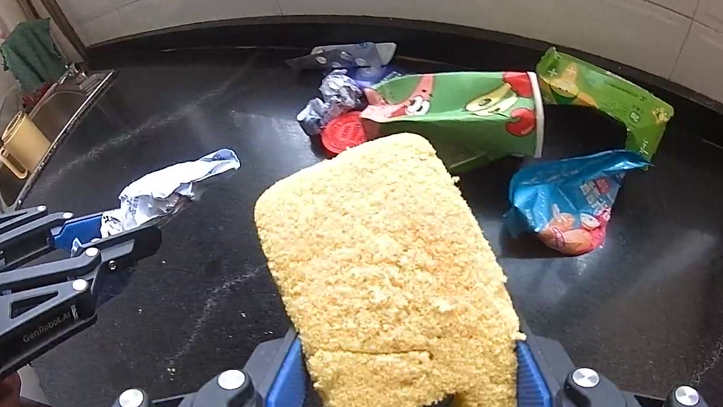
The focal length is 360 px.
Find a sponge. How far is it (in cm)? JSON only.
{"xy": [383, 281], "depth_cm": 9.8}
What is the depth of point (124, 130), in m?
0.379
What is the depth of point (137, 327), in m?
0.233
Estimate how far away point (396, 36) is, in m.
0.343
